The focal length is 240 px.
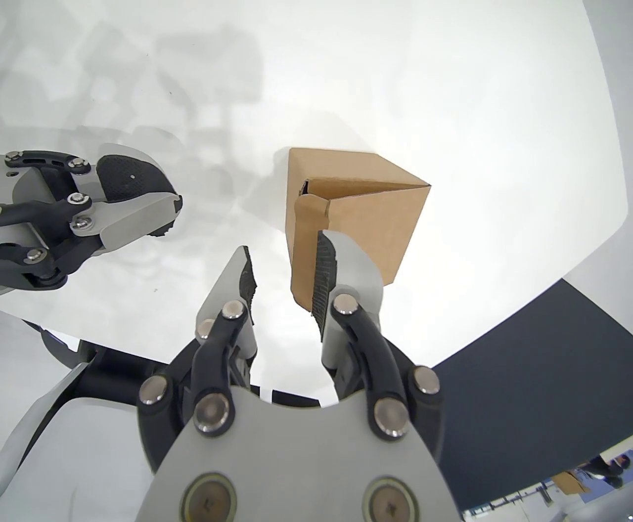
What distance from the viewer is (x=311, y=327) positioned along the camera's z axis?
1.140 ft

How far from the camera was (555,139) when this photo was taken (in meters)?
0.22

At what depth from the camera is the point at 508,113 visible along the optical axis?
20.5 cm

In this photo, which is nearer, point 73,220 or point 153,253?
point 73,220

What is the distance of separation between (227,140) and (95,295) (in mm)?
228

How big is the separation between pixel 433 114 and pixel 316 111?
10.6cm

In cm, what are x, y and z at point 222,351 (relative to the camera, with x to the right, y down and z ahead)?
(-2.6, 3.0, 7.2)

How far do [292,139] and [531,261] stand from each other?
387mm

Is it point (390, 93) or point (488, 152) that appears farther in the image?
point (488, 152)

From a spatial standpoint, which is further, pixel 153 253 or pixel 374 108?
pixel 153 253

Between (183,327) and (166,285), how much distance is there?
0.235ft

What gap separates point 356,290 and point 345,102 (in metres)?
0.17

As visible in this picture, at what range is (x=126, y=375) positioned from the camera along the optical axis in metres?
0.63

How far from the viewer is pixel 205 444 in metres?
0.05

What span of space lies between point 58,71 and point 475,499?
1.22 m

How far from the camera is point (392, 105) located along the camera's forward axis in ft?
0.63

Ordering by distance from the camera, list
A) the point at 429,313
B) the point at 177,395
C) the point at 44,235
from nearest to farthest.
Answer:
the point at 177,395, the point at 44,235, the point at 429,313

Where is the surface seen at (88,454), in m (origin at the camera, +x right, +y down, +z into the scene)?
(-0.292, 0.268, 0.289)

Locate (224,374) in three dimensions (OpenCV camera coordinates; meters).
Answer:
(-0.023, 0.033, 0.066)

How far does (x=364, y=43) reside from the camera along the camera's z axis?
6.52 inches

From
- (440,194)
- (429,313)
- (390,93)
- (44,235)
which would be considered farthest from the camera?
(429,313)

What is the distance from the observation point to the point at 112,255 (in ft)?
0.77

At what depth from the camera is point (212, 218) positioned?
22.9 centimetres
